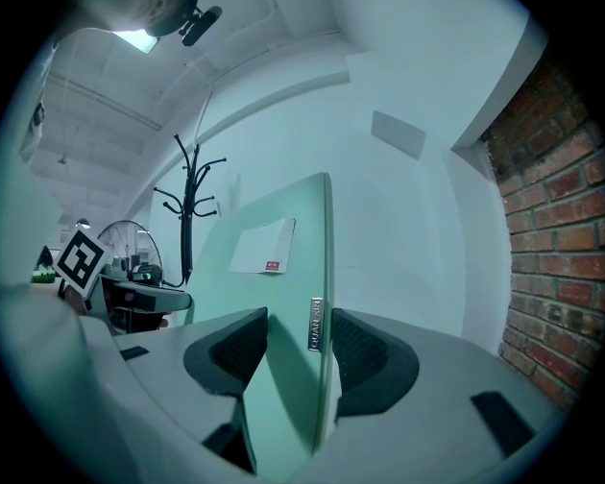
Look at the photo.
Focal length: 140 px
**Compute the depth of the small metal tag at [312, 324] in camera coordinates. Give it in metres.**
0.091

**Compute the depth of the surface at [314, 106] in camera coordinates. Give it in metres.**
0.629

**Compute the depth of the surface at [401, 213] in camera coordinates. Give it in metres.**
0.480

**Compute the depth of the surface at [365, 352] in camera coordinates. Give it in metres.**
0.061

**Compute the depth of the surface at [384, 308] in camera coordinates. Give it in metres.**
0.475

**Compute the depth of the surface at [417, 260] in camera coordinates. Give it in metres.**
0.451

